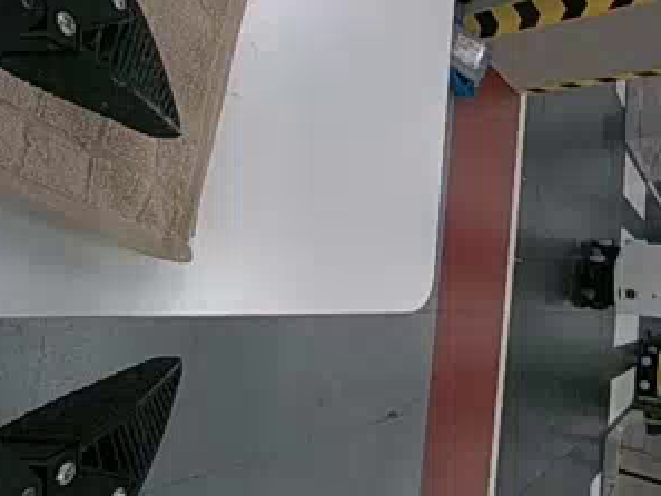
nearer to lens (the spot at pixel (259, 281) / the towel seen at (76, 147)): The towel seen at (76, 147)
the spot at pixel (657, 36) camera depth: 2.02 meters
the spot at pixel (568, 230) compared to the spot at pixel (281, 481), nearer: The spot at pixel (281, 481)
distance camera to the spot at pixel (530, 341): 3.23 meters
nearest to cam (the spot at pixel (659, 397)|the spot at pixel (566, 419)): The spot at pixel (566, 419)
distance between the spot at pixel (281, 481) and the towel seen at (76, 147): 1.44 meters
the spot at pixel (530, 341) → the spot at pixel (657, 36) length: 1.99 meters
